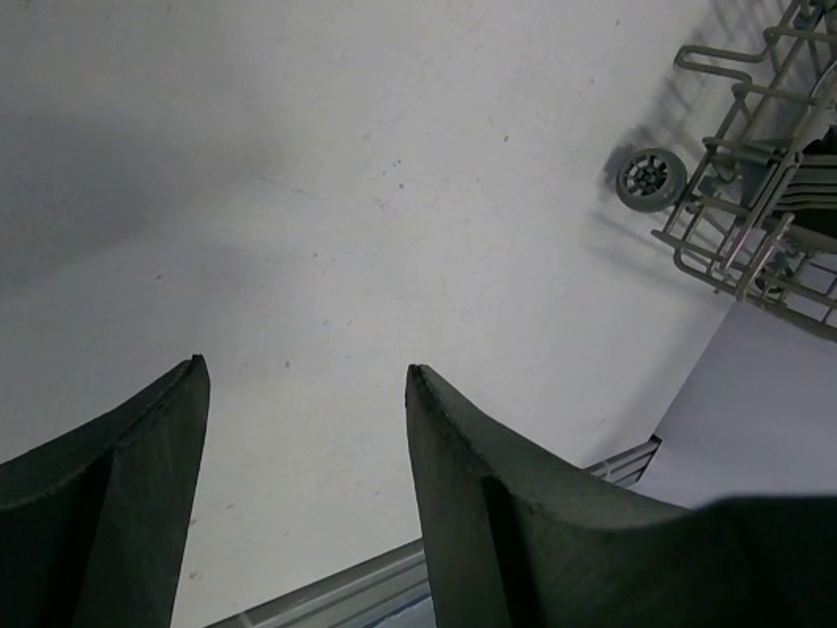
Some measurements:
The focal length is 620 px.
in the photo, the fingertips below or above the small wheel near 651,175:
Below
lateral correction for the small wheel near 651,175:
Right
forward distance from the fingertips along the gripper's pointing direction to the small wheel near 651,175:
18.9 cm
